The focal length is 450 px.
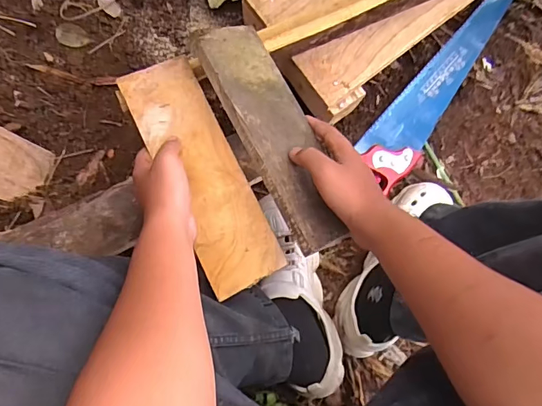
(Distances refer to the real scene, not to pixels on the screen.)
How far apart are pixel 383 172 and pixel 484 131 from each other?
0.648 ft

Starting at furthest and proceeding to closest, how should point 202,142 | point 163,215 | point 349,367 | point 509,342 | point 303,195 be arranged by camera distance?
1. point 349,367
2. point 202,142
3. point 303,195
4. point 163,215
5. point 509,342

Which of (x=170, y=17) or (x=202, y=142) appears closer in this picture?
(x=202, y=142)

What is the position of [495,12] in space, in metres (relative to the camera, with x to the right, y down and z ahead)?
(0.382, -0.326, 0.776)

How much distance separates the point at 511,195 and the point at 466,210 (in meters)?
0.290

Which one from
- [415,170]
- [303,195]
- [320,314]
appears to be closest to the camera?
[303,195]

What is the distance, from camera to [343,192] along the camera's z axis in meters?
0.427

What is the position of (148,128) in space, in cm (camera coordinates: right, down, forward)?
(-14.7, -8.9, 53.7)

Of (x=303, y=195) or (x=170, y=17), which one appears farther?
(x=170, y=17)

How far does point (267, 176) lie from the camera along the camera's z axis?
471mm

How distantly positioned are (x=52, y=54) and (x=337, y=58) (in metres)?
0.412

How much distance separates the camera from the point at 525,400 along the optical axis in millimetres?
276

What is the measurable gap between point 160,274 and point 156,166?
0.139 m

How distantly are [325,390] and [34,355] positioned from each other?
382 mm

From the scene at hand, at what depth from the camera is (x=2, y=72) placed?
2.056ft

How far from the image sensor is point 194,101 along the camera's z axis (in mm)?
534

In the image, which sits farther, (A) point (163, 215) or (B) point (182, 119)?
(B) point (182, 119)

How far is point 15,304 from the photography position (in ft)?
1.067

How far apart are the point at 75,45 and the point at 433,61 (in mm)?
575

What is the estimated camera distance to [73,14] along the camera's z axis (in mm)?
661

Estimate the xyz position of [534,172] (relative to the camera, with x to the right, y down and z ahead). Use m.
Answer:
(0.448, -0.052, 0.776)

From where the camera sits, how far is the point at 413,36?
63.3 cm

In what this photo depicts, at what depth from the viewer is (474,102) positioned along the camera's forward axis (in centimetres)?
76.9
